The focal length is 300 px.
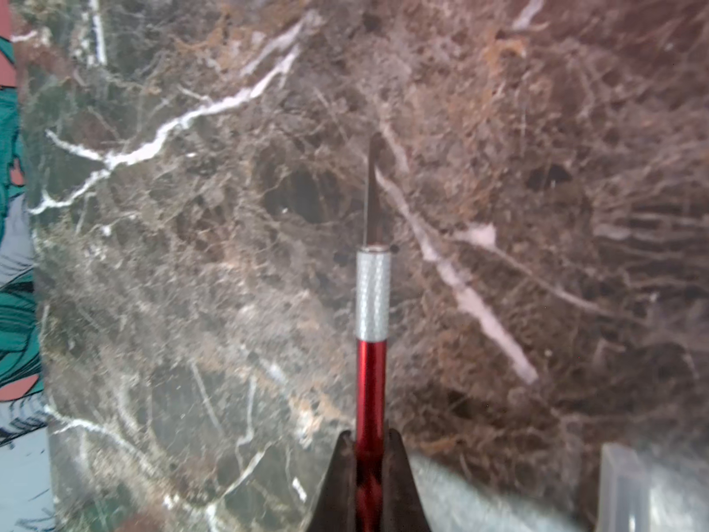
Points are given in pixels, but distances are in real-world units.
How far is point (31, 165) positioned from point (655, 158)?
0.37 m

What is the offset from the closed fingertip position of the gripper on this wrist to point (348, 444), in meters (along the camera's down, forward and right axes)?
(-0.006, -0.012, -0.005)

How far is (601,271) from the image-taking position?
7.5cm

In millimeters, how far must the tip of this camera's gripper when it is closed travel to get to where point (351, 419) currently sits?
22

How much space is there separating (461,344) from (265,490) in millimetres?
119

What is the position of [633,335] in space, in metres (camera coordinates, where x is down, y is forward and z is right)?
(0.016, 0.072, 0.070)

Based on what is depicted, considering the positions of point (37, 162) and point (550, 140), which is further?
point (37, 162)

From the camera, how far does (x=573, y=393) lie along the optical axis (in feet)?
0.26

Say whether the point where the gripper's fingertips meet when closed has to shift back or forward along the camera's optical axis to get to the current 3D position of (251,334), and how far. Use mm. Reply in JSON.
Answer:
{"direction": "forward", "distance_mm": 44}

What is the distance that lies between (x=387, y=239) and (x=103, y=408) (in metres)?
0.25

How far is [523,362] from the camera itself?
8.5cm

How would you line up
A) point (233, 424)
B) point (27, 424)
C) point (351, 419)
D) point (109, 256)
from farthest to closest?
point (27, 424), point (109, 256), point (233, 424), point (351, 419)

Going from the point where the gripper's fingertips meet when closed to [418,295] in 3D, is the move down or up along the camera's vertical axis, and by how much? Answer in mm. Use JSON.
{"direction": "up", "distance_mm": 44}

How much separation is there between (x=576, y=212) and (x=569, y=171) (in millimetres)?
10

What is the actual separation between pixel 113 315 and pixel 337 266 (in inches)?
7.00

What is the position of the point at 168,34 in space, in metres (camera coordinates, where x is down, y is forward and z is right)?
(-0.105, 0.151, -0.091)

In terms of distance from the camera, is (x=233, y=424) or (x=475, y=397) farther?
(x=233, y=424)

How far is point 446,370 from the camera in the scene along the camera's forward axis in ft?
0.31

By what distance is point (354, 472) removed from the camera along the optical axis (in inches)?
2.86

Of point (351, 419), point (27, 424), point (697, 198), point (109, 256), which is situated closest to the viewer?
point (697, 198)

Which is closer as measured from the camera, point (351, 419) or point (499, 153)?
point (499, 153)

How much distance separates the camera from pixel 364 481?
0.08 meters

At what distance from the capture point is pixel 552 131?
3.07 inches

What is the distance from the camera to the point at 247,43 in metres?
0.13

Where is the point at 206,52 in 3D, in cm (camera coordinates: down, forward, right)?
(-9.0, 13.9, -6.7)

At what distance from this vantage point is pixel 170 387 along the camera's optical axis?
0.572 ft
